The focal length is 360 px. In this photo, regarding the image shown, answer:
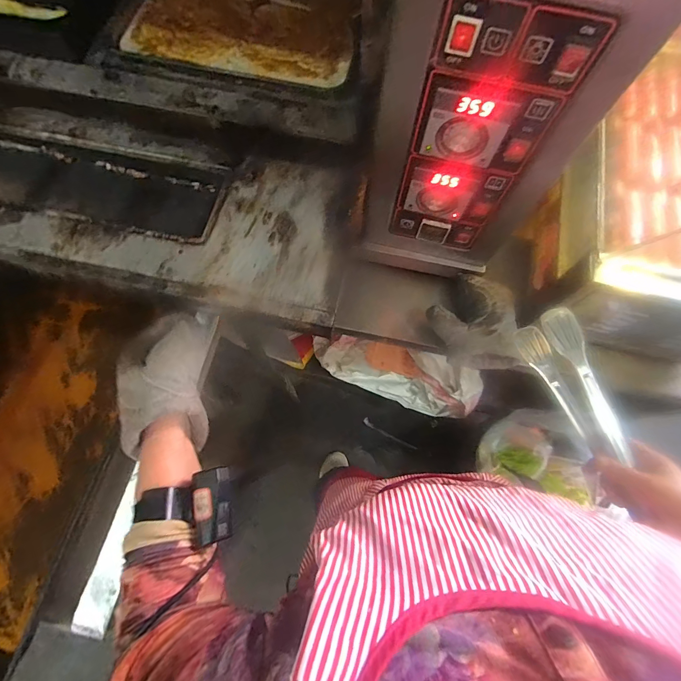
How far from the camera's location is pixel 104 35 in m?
0.59

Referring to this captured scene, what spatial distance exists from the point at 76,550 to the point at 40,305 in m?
0.43

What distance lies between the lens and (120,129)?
0.56 meters

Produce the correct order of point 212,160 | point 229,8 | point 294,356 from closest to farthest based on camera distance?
point 212,160, point 229,8, point 294,356

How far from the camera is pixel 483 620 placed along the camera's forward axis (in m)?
0.20

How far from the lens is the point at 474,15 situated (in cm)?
32.6

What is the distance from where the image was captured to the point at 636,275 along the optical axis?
0.63m

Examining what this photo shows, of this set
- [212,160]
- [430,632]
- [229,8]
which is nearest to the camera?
[430,632]

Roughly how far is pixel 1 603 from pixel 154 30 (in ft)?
3.04

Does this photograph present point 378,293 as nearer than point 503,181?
No

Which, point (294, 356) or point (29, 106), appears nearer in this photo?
point (29, 106)

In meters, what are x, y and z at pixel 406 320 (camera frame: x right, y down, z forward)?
(0.137, -0.042, 0.747)

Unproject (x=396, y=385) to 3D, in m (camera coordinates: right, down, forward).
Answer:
(0.183, 0.147, 1.174)

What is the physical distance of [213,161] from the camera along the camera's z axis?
1.798 feet

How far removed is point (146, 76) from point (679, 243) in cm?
90.8

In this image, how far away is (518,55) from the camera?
1.136 feet

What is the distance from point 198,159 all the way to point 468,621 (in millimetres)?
625

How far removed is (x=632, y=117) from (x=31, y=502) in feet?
4.00

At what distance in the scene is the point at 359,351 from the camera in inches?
47.65

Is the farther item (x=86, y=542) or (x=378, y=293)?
(x=378, y=293)

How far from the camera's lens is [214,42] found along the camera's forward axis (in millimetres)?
599

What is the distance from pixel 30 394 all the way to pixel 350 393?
0.93m

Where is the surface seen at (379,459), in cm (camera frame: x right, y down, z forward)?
(14.5, 44.4, 134.8)
